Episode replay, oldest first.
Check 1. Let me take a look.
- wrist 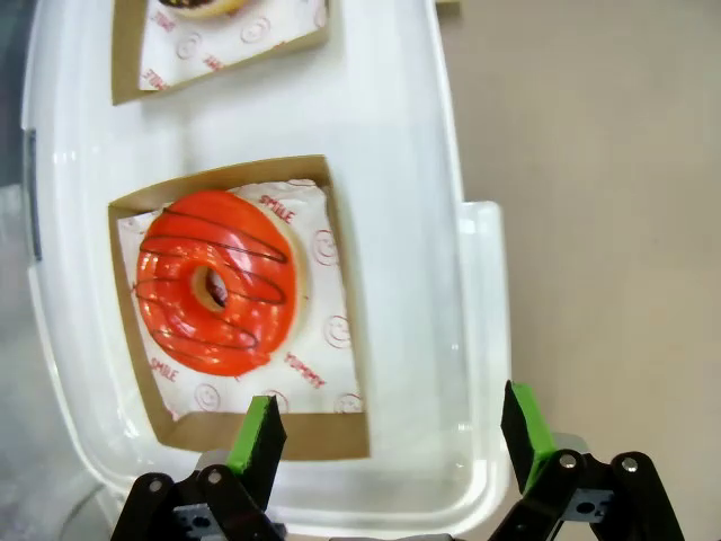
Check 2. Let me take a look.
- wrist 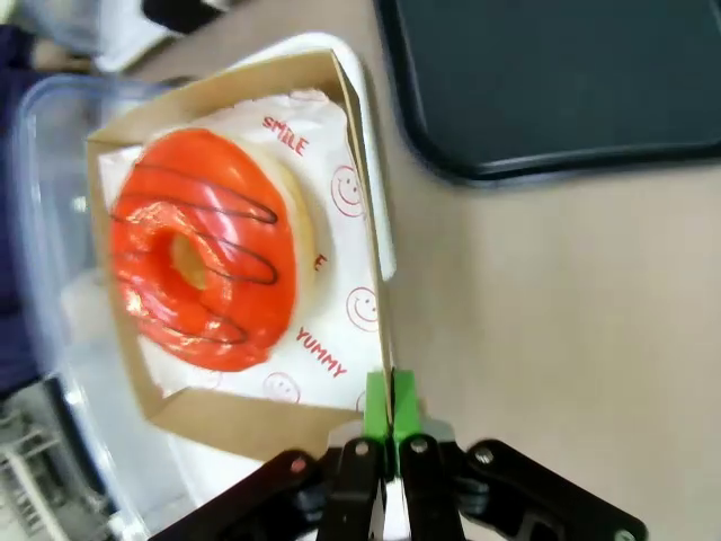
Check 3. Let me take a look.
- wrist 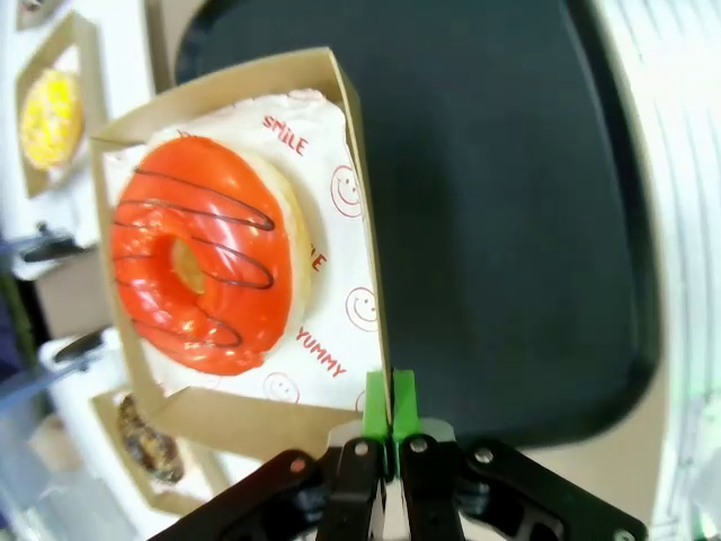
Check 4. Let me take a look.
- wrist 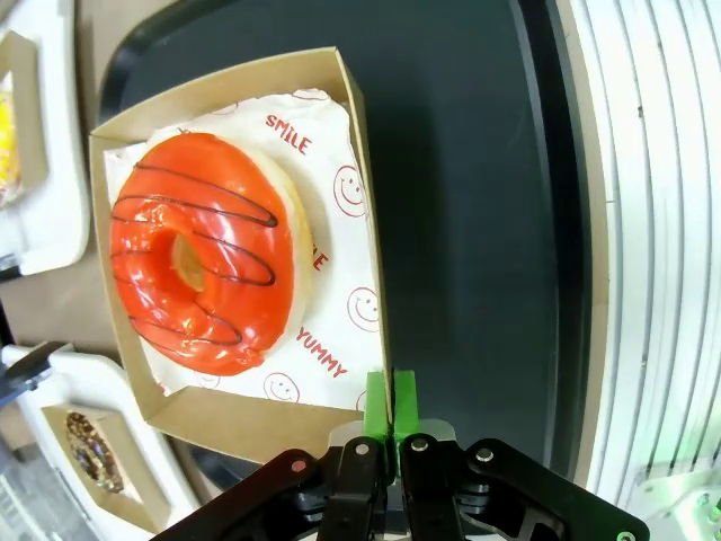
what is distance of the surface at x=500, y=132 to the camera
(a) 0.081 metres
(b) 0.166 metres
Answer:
b
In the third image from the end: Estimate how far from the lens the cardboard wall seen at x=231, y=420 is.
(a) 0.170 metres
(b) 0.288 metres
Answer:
a
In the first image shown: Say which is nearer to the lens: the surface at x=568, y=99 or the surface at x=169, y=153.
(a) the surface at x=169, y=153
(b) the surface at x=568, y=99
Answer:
b
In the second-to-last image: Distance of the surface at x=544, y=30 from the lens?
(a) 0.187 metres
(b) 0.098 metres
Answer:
a
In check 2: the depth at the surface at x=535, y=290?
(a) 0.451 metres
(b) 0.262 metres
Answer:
b
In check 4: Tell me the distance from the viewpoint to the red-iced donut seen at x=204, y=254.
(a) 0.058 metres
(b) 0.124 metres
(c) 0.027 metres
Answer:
b
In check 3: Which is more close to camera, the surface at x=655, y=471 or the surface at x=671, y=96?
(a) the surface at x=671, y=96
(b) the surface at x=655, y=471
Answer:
b
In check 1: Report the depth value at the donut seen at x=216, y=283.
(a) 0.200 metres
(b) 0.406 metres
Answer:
a
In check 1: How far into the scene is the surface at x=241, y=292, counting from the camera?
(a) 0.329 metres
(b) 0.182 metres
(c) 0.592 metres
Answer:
b
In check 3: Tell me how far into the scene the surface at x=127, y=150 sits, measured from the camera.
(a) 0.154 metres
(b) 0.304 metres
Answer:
a
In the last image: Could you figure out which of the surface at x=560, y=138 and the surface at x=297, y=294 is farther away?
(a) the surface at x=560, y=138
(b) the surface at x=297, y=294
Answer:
a
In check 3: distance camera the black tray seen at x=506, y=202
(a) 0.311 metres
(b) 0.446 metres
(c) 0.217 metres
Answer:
c
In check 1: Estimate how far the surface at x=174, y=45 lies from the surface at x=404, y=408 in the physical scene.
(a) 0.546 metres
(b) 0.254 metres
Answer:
b
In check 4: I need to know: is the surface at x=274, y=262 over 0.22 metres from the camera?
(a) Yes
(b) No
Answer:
b
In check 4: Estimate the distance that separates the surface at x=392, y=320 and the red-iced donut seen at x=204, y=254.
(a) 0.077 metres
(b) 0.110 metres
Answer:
b
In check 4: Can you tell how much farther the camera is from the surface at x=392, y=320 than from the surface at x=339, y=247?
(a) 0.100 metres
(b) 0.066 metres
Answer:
b
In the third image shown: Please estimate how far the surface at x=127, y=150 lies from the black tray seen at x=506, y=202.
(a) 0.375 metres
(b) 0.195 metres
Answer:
b
